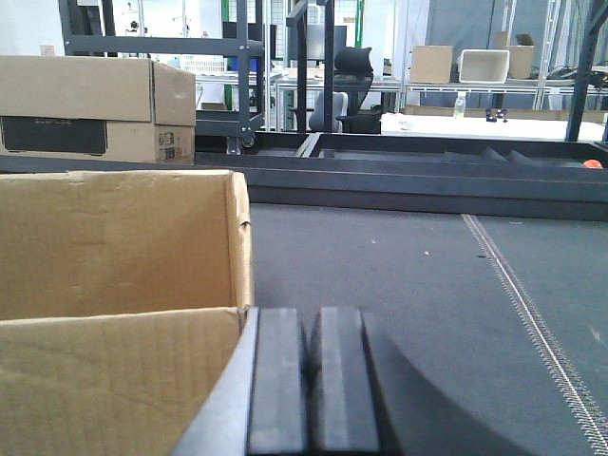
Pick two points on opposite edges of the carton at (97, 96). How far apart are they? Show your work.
True size ≈ 22.9 cm
Opposite edges: (95, 157), (99, 58)
Apparent size = √((99 − 95)² + (157 − 58)²) = 99 px
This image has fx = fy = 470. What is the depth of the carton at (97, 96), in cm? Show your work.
Distance from the camera = focal length × true size / apparent size = 470 × 22.9 / 99 = 108.7 cm
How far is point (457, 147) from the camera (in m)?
1.788
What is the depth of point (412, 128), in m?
2.222
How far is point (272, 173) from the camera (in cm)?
99.3
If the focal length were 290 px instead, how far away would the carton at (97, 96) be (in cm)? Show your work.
Distance from the camera = focal length × true size / apparent size = 290 × 22.9 / 99 = 67.1 cm
